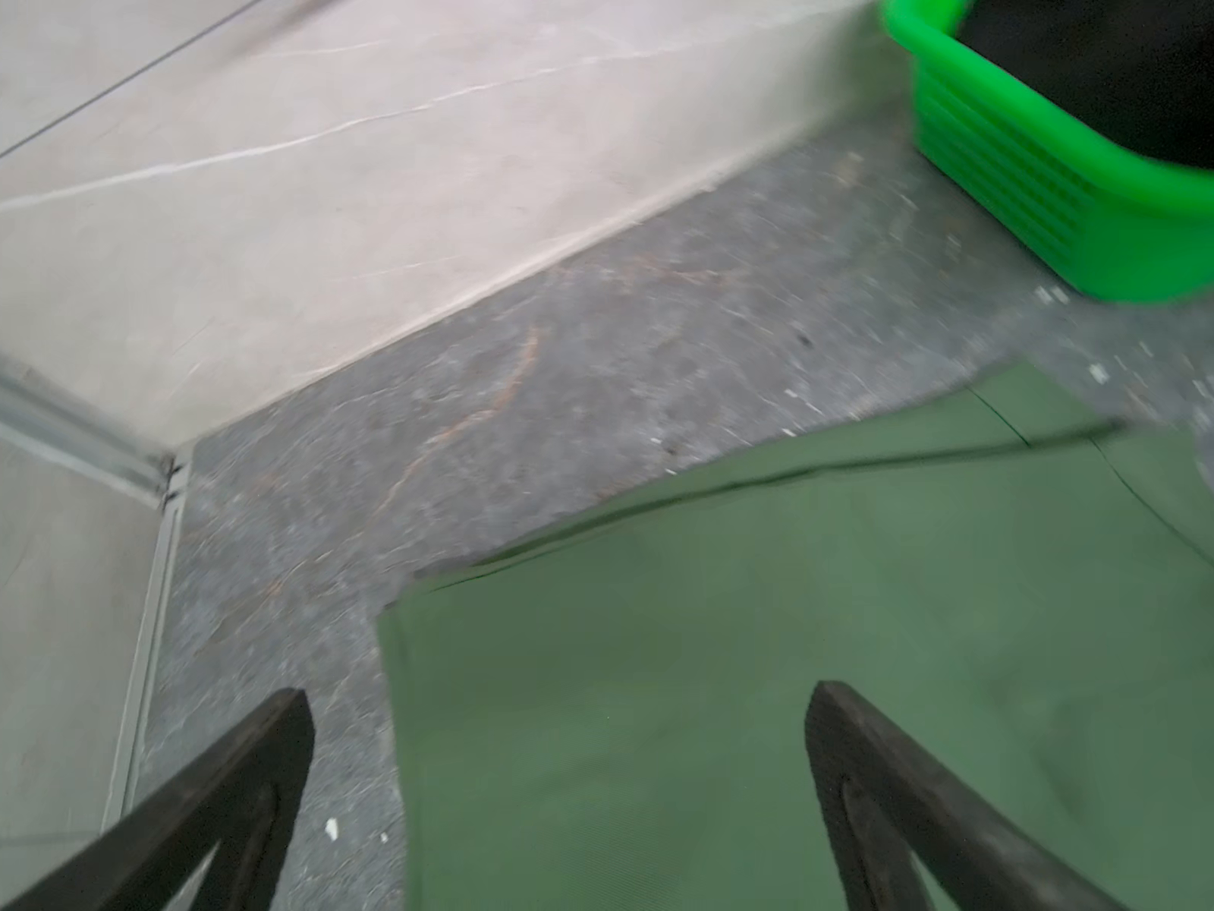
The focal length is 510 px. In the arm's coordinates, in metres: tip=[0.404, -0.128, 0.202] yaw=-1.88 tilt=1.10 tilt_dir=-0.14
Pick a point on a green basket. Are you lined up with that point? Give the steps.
Green basket: pixel (1140, 229)
Spot straight below the gripper: (685, 775)
Error right in the image ~ 0.239 m
Error up in the image ~ 0.189 m
Image right, in the arm's axes = (cos(yaw), sin(yaw)) = (cos(-1.88), sin(-1.88)) = (-0.304, -0.953)
Image up, in the arm's axes = (-sin(yaw), cos(yaw)) = (0.953, -0.304)
Move = error right * image right + error up * image up = 0.239 * (-0.304, -0.953) + 0.189 * (0.953, -0.304) = (0.107, -0.285) m
New position = tip + move = (0.404, -0.128) + (0.107, -0.285) = (0.511, -0.413) m
Length of the move = sqrt(0.107**2 + (-0.285)**2) = 0.304 m
Lined up (within 0.02 m)? 0.304 >= 0.02, so no
